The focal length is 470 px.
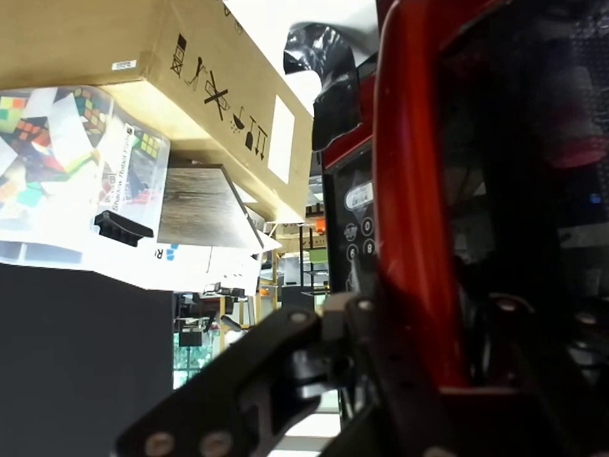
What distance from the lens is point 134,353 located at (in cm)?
165.6

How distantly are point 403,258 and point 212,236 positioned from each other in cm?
110.2

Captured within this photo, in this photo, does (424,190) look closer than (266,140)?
Yes

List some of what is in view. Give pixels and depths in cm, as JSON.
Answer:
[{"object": "handle", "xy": [413, 159], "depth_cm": 14.0}]

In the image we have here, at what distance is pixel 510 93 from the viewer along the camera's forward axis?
17.0 centimetres

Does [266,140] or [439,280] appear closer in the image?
[439,280]

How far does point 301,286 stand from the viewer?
3.933m

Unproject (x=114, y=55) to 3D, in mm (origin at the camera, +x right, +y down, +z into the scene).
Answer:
(-325, -297, 819)

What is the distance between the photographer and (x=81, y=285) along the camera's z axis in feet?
4.758

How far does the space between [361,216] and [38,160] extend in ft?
2.444

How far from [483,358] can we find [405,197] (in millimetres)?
51

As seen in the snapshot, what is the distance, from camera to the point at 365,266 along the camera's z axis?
0.511 feet

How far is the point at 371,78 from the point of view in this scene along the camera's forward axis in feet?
0.915

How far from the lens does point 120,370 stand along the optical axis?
1588 mm

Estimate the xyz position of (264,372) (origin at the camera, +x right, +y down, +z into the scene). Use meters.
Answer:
(-0.008, 0.031, 0.099)

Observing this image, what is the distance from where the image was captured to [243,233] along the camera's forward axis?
116.9 cm

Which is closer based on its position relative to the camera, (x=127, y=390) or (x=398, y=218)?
(x=398, y=218)

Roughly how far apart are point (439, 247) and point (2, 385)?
1365mm
